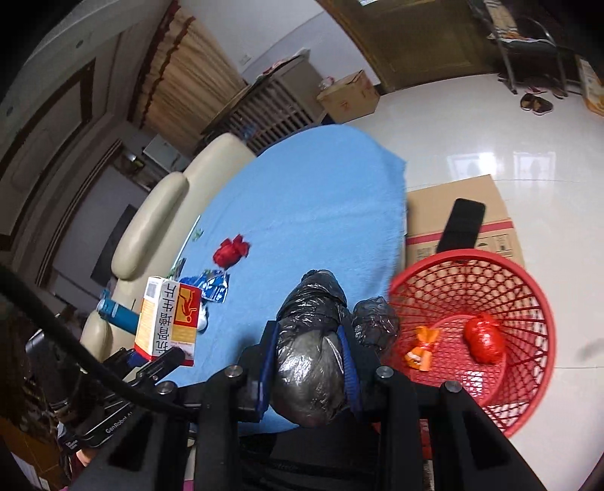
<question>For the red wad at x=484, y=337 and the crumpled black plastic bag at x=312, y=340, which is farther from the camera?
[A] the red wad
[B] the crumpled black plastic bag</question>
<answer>[A] the red wad</answer>
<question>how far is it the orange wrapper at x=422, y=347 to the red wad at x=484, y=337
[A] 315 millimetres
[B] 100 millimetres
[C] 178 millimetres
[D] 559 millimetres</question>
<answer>[B] 100 millimetres</answer>
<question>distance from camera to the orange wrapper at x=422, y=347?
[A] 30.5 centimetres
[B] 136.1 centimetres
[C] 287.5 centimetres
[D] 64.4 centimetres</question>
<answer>[A] 30.5 centimetres</answer>
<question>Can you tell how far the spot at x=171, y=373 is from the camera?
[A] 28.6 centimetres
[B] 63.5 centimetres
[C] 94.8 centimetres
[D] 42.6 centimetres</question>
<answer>[D] 42.6 centimetres</answer>
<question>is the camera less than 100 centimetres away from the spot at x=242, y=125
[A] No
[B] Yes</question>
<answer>[A] No</answer>
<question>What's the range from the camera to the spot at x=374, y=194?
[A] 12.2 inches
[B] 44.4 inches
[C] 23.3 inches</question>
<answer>[A] 12.2 inches</answer>
